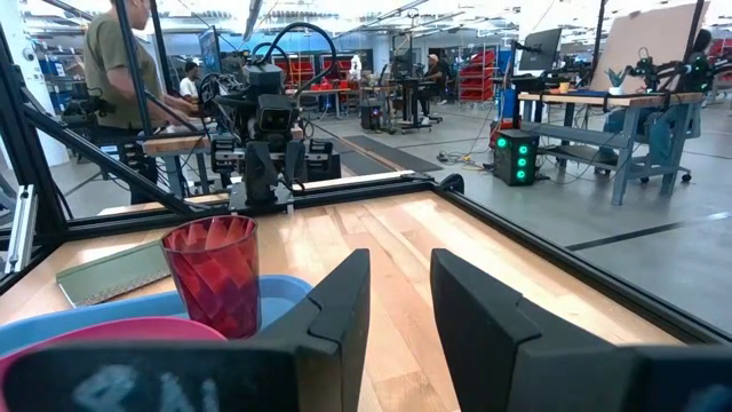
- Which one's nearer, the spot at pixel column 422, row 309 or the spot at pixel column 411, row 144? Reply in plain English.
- Of the spot at pixel column 422, row 309 and the spot at pixel column 411, row 144, nearest the camera position is the spot at pixel column 422, row 309.
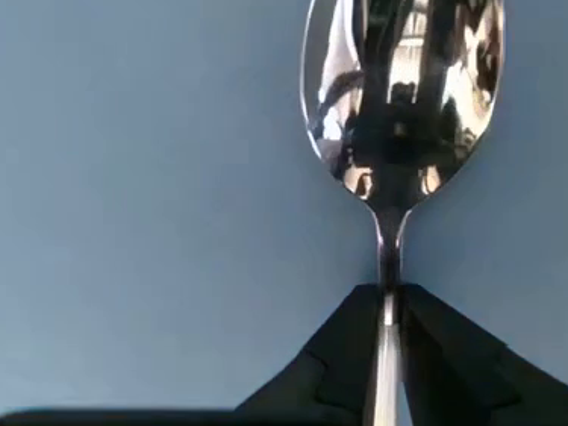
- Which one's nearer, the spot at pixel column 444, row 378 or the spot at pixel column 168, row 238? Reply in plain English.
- Of the spot at pixel column 444, row 378 and the spot at pixel column 168, row 238, nearest the camera position is the spot at pixel column 444, row 378.
